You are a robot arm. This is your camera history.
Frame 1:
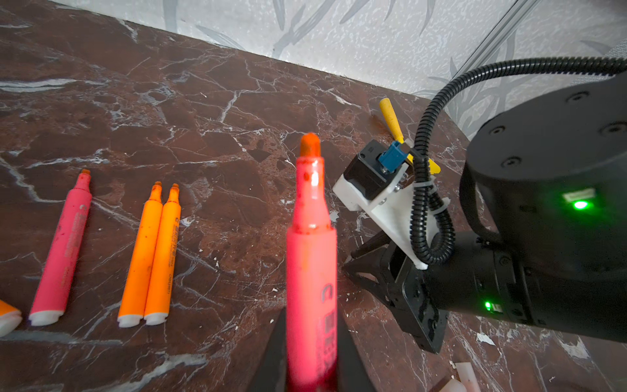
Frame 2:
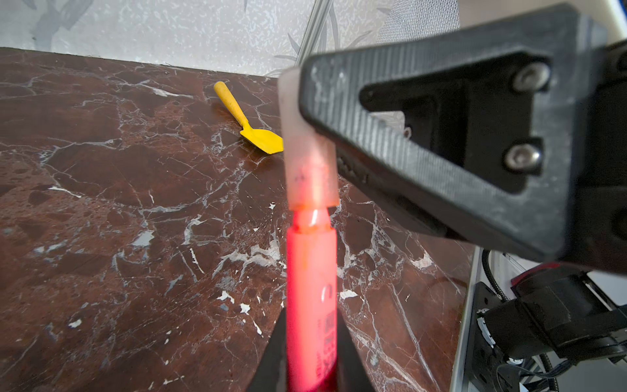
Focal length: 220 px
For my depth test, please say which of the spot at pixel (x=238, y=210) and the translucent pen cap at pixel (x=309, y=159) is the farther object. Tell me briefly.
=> The spot at pixel (x=238, y=210) is farther.
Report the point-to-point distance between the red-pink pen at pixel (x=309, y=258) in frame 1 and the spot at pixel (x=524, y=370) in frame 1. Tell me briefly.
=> 39.6 cm
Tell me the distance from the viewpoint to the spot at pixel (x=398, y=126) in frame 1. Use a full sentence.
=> The spot at pixel (x=398, y=126) in frame 1 sits about 47.8 cm away.
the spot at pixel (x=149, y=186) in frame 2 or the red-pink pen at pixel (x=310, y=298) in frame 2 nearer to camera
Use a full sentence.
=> The red-pink pen at pixel (x=310, y=298) in frame 2 is nearer the lens.
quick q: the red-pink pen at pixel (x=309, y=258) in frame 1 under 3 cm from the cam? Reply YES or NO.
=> NO
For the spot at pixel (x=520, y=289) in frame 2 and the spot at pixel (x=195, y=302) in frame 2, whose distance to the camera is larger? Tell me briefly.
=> The spot at pixel (x=520, y=289) in frame 2 is further away.
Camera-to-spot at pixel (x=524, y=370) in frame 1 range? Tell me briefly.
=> I'd estimate 27.7 cm.
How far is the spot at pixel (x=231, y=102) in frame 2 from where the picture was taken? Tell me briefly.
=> Looks like 43.5 cm.
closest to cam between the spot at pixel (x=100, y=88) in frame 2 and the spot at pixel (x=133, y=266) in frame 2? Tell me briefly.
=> I'd say the spot at pixel (x=133, y=266) in frame 2.
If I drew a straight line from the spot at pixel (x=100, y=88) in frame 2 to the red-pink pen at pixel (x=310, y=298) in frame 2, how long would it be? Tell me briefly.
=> approx 47.0 cm
